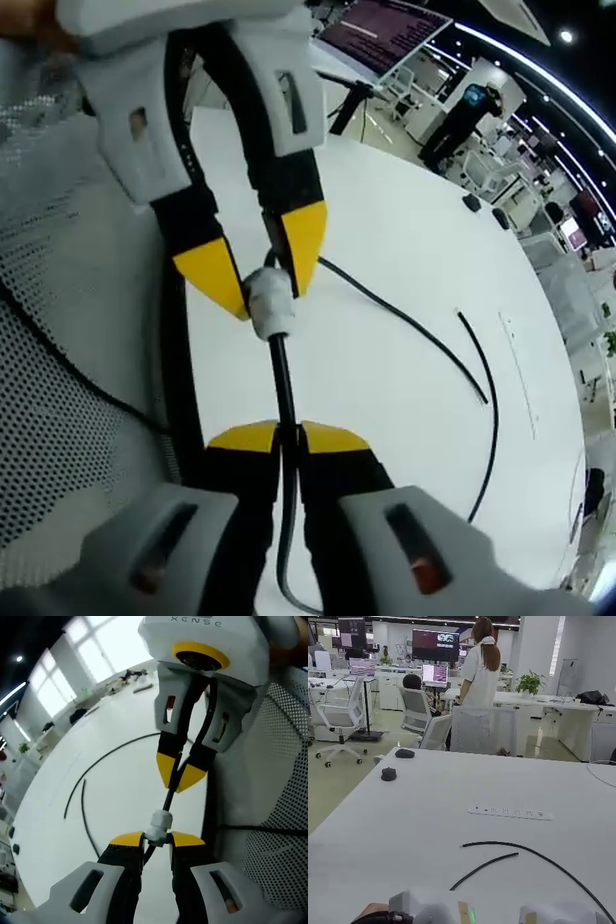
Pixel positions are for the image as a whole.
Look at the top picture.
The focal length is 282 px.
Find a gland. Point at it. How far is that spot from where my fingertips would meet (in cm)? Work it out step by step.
Where the fingertips would meet: at (301, 427), depth ≈ 12.5 cm
Gland: at (268, 301), depth ≈ 11.3 cm
Ahead = object depth − fingertip depth = 11.3 − 12.5 = -1.2 cm
Right of the fingertips ≈ -1.4 cm
Down from the fingertips ≈ -6.1 cm
Straight-line distance = √(ahead² + right² + down²) = √((-1.2)² + (-1.4)² + (-6.1)²) = 6.4 cm
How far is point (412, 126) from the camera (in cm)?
355.2
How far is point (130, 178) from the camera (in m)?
0.075
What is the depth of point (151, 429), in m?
0.177
